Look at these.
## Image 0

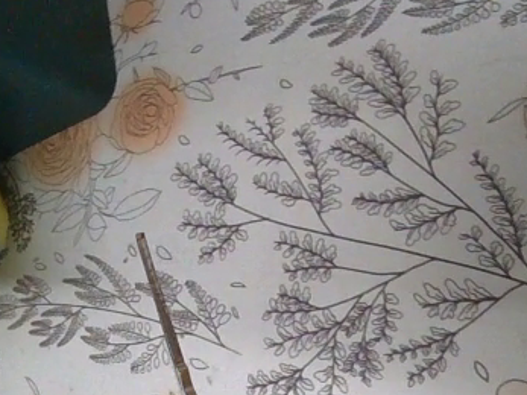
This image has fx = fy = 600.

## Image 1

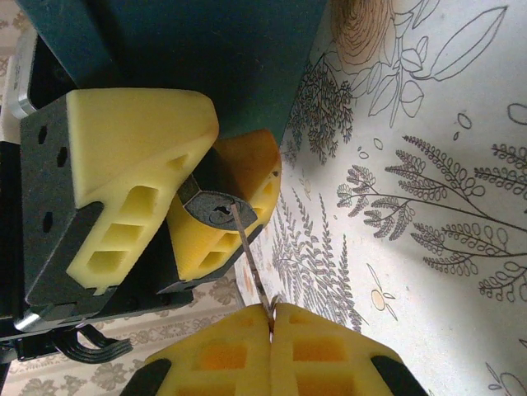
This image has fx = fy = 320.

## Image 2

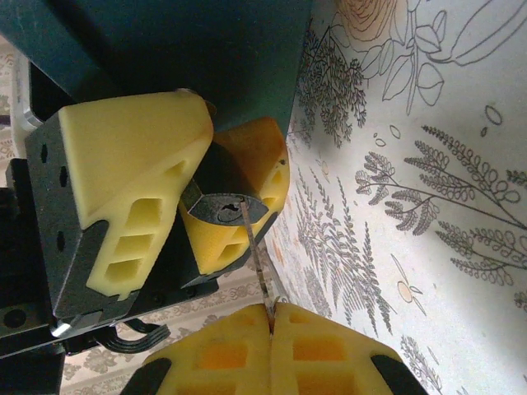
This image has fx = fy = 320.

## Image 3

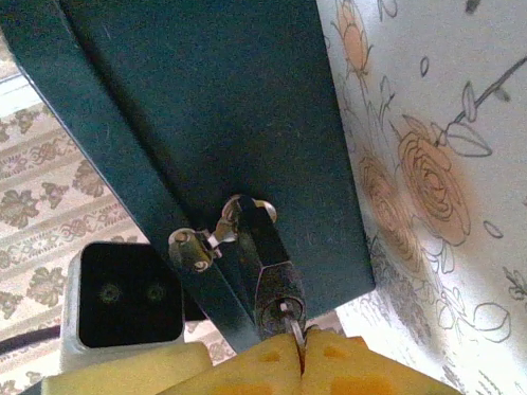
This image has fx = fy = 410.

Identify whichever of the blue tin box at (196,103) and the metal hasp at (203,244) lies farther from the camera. metal hasp
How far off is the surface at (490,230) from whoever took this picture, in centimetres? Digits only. 6.8
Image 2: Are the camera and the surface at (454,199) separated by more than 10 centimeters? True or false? false
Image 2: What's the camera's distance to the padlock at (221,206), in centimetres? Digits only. 9.9
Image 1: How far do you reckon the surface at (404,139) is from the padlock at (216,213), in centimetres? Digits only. 6.0
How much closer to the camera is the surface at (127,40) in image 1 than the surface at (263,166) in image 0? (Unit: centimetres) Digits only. 9.4
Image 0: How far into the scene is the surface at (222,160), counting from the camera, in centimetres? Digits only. 18.5
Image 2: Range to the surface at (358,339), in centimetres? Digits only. 6.9
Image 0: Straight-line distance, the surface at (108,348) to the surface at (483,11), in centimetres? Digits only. 14.8
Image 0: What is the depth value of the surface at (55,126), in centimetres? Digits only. 21.3
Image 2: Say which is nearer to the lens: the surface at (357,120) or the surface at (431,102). surface at (431,102)
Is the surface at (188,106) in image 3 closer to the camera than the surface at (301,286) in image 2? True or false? true
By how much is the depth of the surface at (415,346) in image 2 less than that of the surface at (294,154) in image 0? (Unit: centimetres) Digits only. 5.7
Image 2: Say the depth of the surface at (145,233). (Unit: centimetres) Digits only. 9.3
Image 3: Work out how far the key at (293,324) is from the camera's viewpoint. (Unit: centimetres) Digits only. 9.2
